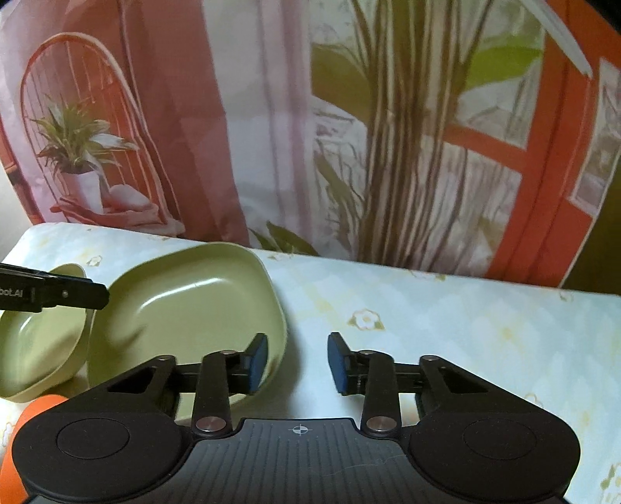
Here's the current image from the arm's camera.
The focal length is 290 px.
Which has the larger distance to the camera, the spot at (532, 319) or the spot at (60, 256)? the spot at (60, 256)
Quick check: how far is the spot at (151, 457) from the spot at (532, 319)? 274 millimeters
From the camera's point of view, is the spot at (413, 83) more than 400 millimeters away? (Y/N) N
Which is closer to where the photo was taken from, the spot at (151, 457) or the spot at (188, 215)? the spot at (151, 457)
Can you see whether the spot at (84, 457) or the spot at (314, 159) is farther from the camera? the spot at (314, 159)
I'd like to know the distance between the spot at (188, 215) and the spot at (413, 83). 320 millimeters
